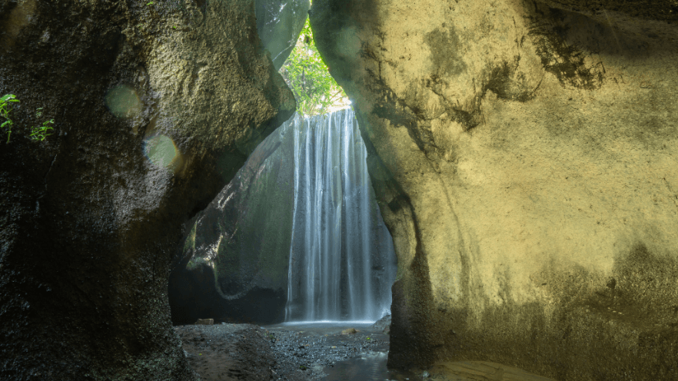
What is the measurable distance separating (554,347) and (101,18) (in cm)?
523

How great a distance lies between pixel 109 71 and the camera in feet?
11.2

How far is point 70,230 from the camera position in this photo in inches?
113

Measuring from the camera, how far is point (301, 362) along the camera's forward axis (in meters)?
6.11

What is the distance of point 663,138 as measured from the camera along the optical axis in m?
3.37

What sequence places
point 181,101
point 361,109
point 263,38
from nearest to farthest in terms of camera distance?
point 181,101 → point 361,109 → point 263,38

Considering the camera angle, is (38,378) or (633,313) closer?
(38,378)

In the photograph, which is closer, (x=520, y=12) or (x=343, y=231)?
(x=520, y=12)

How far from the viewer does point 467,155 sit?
471cm

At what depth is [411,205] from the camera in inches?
208

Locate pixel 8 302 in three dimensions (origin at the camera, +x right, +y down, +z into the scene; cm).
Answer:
(-208, 71, 238)

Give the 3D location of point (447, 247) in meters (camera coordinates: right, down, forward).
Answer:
(1.37, 0.73, 4.90)

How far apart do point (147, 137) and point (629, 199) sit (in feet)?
14.7

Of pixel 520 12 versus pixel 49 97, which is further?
pixel 520 12

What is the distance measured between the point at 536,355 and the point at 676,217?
1.81m

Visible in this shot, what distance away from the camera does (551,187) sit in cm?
407

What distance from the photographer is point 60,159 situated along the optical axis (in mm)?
2945

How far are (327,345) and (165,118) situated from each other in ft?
18.9

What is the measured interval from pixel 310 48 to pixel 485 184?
41.1ft

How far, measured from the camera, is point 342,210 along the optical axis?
1443 centimetres

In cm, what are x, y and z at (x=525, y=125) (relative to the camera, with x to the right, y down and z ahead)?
(202, -70, 422)

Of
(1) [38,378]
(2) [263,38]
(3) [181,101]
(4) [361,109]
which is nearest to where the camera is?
(1) [38,378]

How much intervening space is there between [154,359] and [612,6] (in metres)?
4.58
